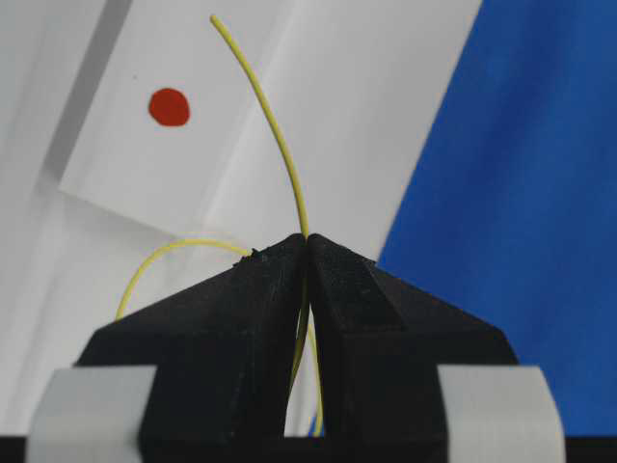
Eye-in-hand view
**Question:** Do you think the spot at pixel [394, 372] or the spot at pixel [82, 95] is closer to the camera? Tell me briefly.
**Answer:** The nearer one is the spot at pixel [394, 372].

**Question:** Depth of the spot at pixel [95, 320] from the viewer? Round it. Tell me briefly.
**Answer:** It's about 27 centimeters away.

**Question:** What's the camera's distance to the spot at pixel [211, 417]? Round it. Tell me briefly.
**Answer:** I'd say 6 centimeters.

**Question:** How far back from the lens is the spot at pixel [120, 52]? Round it. Tell me briefly.
**Answer:** About 24 centimeters from the camera.

**Question:** Of the spot at pixel [357, 346] and the spot at pixel [611, 213], which one is farther from the camera? Tell me briefly.
**Answer:** It's the spot at pixel [611, 213].

**Question:** Find the real distance, not the image one, between the spot at pixel [394, 372] and the spot at pixel [120, 52]. Round it. Tell me briefly.
**Answer:** About 21 centimeters apart.

**Question:** Distance, the spot at pixel [211, 417] to the spot at pixel [611, 213]? Round it. Tell me briefly.
**Answer:** Just about 30 centimeters.

